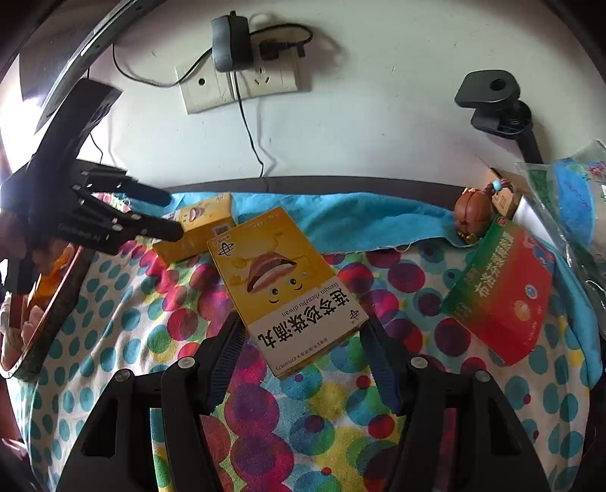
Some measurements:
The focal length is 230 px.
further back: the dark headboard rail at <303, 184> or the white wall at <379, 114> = the dark headboard rail
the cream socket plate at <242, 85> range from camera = 22 cm
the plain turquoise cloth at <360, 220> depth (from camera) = 21 cm
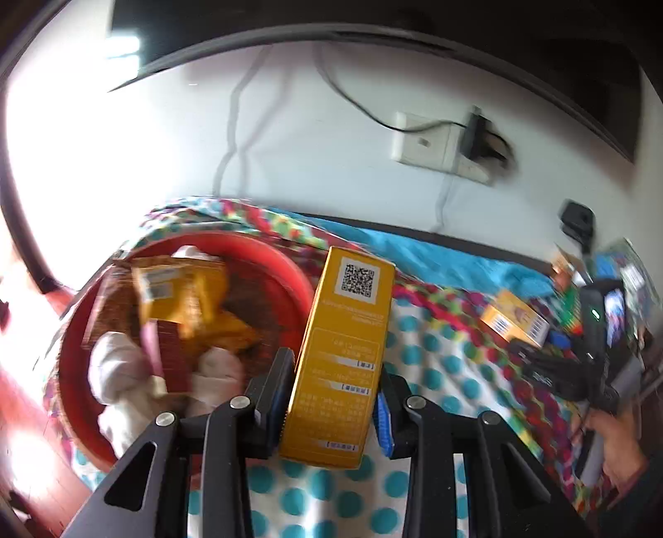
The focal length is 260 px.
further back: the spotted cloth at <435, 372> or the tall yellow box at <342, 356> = the spotted cloth
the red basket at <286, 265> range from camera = 29 cm
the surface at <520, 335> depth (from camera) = 24 cm
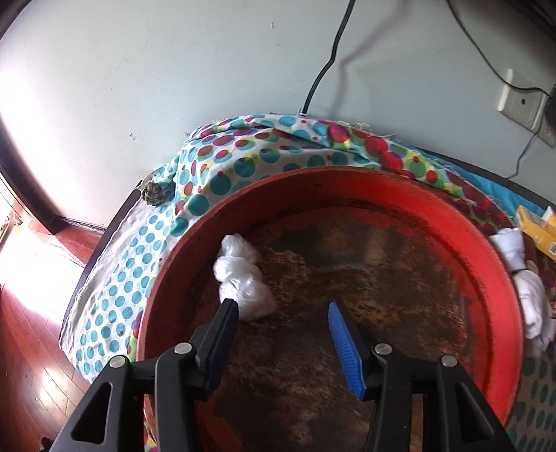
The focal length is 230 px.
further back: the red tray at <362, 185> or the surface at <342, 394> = the red tray at <362, 185>
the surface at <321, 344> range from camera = 16 cm
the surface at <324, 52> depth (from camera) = 26 cm
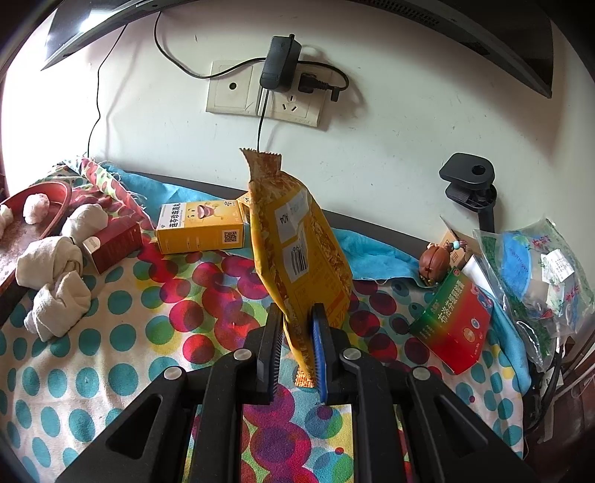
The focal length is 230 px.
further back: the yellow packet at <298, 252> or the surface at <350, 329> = the surface at <350, 329>
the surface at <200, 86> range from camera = 25 cm
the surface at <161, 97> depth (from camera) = 27 cm
